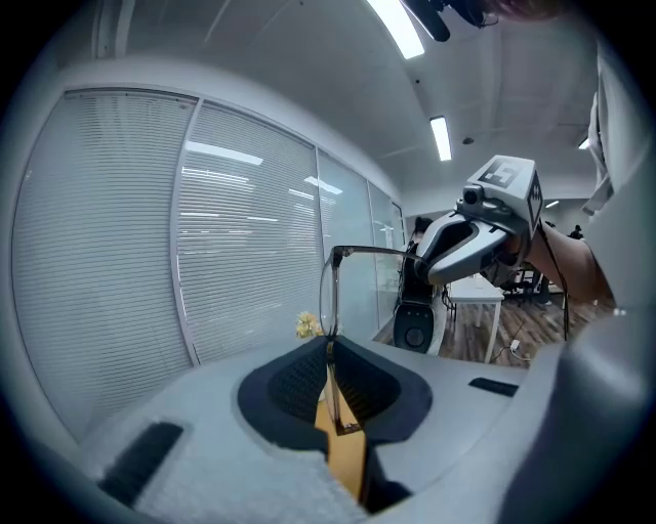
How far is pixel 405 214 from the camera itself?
358.1 cm

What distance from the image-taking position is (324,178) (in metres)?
1.402

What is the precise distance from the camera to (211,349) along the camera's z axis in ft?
2.192

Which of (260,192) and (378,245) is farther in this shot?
(378,245)

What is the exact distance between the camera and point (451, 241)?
0.575 feet

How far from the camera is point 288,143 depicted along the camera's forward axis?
1088 mm

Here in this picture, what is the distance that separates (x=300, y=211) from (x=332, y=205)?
16.51 inches

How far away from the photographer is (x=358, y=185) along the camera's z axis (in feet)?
6.210

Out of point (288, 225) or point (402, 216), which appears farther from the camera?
point (402, 216)

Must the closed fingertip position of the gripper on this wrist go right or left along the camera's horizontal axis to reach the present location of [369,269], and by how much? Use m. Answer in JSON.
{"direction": "right", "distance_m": 0.528}

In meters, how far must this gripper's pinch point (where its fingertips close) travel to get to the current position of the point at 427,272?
0.112

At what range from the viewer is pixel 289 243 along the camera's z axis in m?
1.100

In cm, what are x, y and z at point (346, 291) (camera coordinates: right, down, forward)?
(19.0, 32.4, 160.6)

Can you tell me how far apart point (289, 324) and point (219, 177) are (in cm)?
107.5

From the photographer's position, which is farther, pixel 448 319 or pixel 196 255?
pixel 448 319

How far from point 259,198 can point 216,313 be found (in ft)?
2.472

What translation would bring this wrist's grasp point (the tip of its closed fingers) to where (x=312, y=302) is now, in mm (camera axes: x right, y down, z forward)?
(-147, 293, 1134)

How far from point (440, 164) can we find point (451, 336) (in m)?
3.640

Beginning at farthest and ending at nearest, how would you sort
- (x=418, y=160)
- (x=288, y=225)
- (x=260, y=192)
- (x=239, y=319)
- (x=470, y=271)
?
(x=418, y=160) > (x=288, y=225) > (x=260, y=192) > (x=239, y=319) > (x=470, y=271)

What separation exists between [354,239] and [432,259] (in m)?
1.595

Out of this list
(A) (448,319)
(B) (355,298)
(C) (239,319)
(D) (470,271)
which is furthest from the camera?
(A) (448,319)

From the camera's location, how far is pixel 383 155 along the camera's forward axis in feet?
8.721

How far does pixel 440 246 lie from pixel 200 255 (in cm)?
95.3

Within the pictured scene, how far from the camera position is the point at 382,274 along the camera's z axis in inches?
92.22

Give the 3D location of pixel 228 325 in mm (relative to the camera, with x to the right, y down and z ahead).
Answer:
(-577, 376, 755)

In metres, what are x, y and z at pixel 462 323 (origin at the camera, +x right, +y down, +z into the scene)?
(2.022, 0.962, 1.809)

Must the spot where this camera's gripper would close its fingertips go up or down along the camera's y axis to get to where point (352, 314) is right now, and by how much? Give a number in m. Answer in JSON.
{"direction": "down", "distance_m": 0.560}
